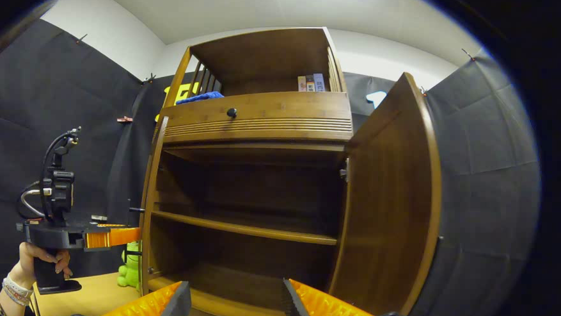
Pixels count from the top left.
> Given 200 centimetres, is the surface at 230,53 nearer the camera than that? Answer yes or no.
Yes
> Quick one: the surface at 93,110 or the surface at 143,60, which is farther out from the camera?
surface at 143,60
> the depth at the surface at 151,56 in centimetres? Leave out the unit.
171.8
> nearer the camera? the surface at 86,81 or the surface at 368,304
surface at 368,304
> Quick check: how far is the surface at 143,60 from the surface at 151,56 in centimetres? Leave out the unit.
17.2
